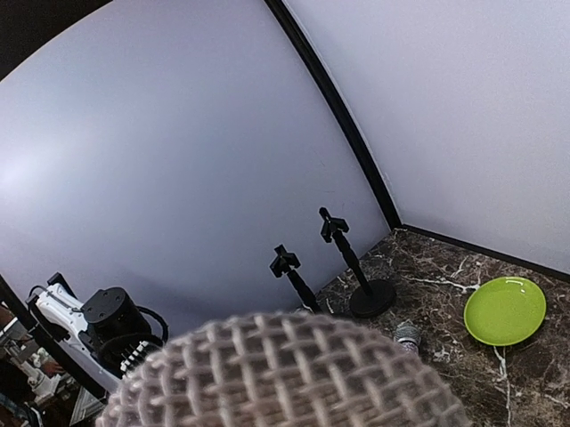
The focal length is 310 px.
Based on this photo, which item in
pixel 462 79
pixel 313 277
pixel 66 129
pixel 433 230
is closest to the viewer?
pixel 462 79

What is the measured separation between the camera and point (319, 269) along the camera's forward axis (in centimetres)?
84.4

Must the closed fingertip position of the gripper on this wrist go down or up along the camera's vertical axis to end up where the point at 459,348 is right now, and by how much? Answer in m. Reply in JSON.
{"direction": "down", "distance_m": 0.173}

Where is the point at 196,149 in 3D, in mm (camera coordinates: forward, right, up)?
(687, -189, 151)

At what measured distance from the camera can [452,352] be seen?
1.367ft

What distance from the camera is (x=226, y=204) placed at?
2.398 feet

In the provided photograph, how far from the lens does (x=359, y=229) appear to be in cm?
86.5

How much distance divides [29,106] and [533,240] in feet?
3.684

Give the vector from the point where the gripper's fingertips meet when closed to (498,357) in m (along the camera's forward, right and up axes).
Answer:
(0.260, 0.345, -0.171)

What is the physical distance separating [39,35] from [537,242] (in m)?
1.182

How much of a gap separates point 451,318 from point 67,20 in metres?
1.070

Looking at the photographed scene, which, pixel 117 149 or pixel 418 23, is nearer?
pixel 418 23

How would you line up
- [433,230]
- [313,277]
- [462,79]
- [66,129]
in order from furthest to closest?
[313,277], [433,230], [66,129], [462,79]

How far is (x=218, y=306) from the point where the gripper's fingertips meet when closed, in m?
0.713

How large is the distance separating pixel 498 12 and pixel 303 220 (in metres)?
0.647

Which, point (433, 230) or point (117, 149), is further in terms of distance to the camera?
point (433, 230)

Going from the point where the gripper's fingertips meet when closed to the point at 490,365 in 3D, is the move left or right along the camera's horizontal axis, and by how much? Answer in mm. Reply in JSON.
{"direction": "right", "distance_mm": 330}

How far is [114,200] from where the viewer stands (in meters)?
0.642

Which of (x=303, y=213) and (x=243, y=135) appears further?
(x=303, y=213)

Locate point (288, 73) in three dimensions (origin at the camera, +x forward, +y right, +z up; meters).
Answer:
(0.727, 0.028, 0.362)

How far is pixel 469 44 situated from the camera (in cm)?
35.1

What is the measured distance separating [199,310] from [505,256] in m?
0.737

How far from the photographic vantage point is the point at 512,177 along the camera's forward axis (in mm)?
422

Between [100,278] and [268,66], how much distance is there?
26.60 inches

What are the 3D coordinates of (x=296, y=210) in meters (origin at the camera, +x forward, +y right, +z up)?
(0.792, 0.049, 0.010)

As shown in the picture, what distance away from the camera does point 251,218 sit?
2.485 feet

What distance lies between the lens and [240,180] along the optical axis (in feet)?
2.404
